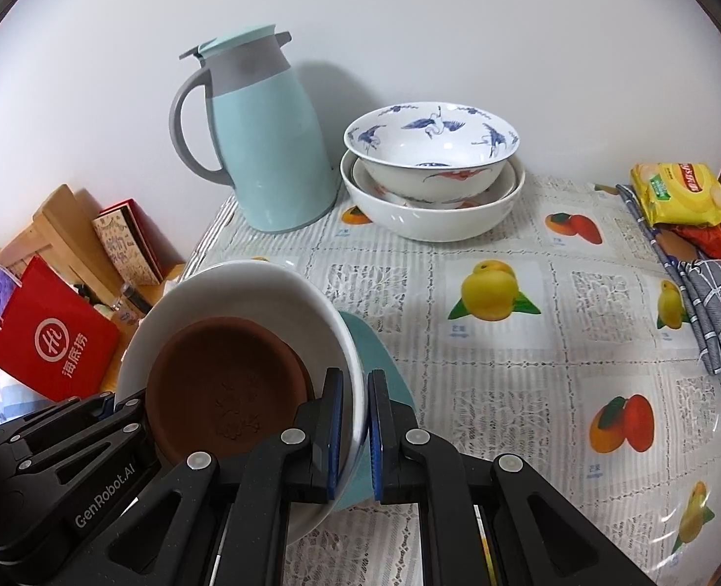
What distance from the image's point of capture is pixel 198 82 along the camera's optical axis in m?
0.209

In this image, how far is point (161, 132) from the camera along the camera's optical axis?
382 millimetres

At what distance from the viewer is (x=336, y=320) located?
103 mm

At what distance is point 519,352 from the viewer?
22.2 cm

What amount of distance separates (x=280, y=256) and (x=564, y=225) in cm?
33.9

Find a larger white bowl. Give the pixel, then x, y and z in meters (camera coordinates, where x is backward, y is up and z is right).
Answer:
(437,216), at (-0.239, 0.063, 0.064)

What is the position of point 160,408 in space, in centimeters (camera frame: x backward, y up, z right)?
(-10.0, -4.8, -8.4)

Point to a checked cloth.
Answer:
(707, 300)

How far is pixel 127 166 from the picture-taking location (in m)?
0.431

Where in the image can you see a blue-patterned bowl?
(432, 148)

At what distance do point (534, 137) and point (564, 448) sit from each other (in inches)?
15.39

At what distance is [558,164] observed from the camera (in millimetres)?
358

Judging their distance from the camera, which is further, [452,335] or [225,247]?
[225,247]

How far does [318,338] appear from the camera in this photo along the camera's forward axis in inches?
5.02

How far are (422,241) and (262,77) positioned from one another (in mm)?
235

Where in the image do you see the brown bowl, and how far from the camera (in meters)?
[226, 388], 0.121 meters

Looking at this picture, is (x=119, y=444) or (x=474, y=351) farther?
(x=474, y=351)

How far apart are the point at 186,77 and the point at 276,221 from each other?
0.943 ft

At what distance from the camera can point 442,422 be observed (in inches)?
7.92

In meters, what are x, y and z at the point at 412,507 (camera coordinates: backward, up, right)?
(-0.168, -0.146, 0.036)

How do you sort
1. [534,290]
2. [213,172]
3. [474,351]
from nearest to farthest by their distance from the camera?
[474,351], [534,290], [213,172]
